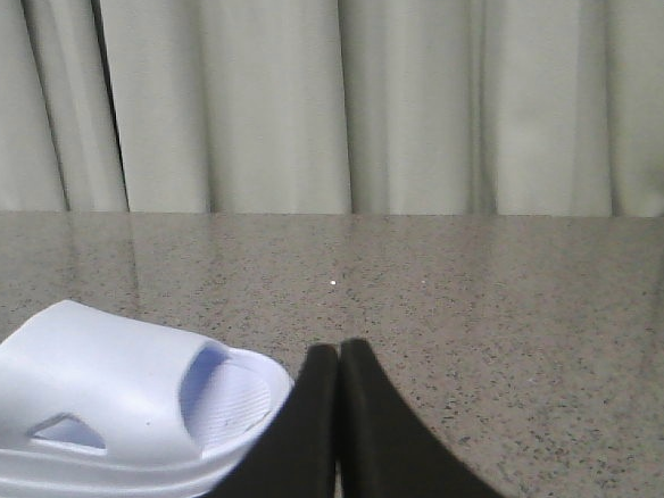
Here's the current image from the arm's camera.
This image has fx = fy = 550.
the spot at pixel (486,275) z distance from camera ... 18.2 in
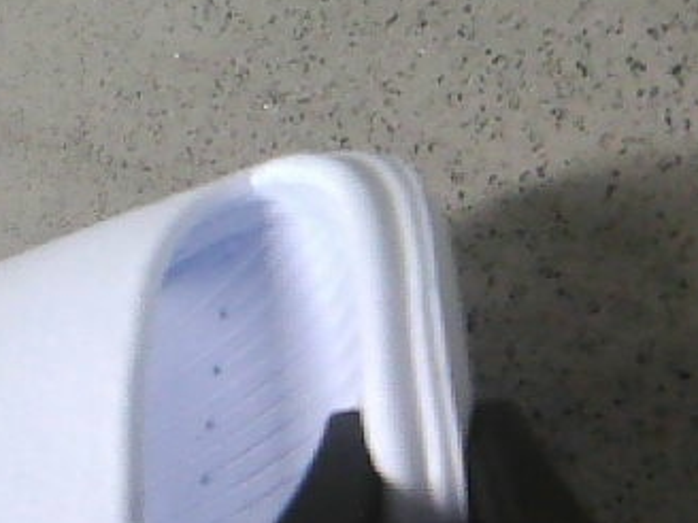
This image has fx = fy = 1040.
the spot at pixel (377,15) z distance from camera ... 11.7 in
